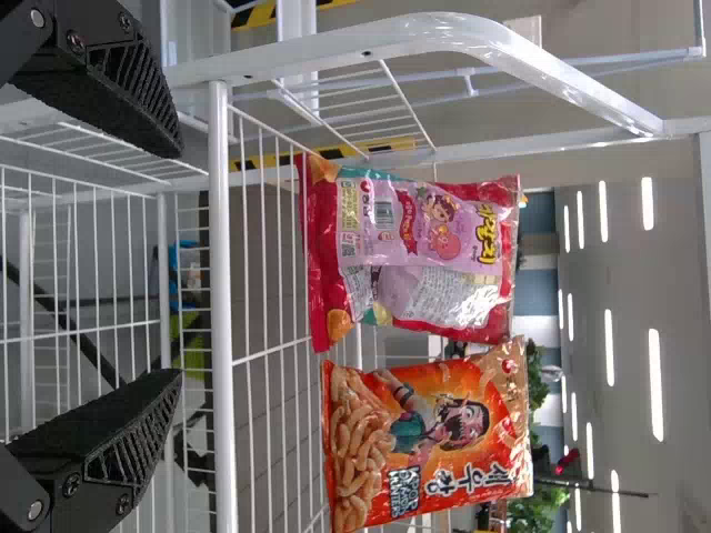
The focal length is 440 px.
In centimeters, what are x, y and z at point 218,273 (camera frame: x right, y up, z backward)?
(-8.2, -0.7, -26.1)

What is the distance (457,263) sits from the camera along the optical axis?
401mm

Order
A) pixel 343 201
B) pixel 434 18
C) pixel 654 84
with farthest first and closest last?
1. pixel 654 84
2. pixel 343 201
3. pixel 434 18

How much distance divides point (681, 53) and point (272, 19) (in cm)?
136.3

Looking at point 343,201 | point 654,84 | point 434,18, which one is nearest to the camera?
point 434,18

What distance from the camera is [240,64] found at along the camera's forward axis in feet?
0.856

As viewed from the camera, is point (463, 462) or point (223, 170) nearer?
point (223, 170)

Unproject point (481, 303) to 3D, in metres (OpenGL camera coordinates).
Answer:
(0.125, -0.041, -0.428)

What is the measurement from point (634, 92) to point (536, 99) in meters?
0.273

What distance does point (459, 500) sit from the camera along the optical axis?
0.425m

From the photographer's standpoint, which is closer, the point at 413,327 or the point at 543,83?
the point at 543,83

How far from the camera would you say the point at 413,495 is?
0.413 metres

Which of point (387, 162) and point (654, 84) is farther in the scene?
point (654, 84)

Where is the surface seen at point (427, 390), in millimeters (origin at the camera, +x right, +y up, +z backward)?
(68, -121, -411)

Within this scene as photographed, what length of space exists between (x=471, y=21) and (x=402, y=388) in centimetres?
31.2

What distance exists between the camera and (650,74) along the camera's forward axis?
126.5 centimetres

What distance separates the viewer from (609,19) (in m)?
1.304

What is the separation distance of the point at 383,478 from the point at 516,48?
14.40 inches

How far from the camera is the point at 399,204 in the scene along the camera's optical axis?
39.7 cm

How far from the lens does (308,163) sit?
38.9 cm

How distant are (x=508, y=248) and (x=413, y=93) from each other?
48.74 inches

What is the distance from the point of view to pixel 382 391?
417 millimetres

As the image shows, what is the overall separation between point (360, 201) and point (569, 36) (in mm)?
1331
